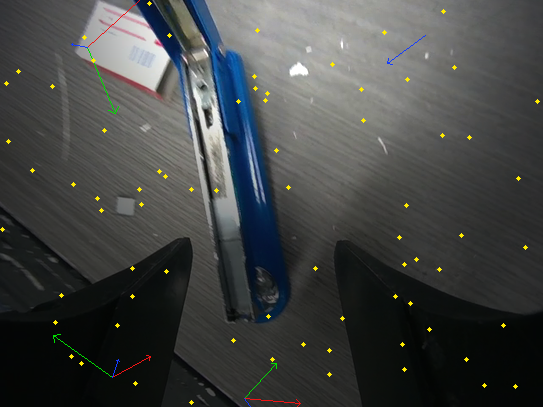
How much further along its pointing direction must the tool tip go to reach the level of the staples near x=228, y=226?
17 millimeters.
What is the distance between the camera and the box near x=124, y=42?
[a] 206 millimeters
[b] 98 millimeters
a
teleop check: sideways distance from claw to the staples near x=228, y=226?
Left 17 millimeters.
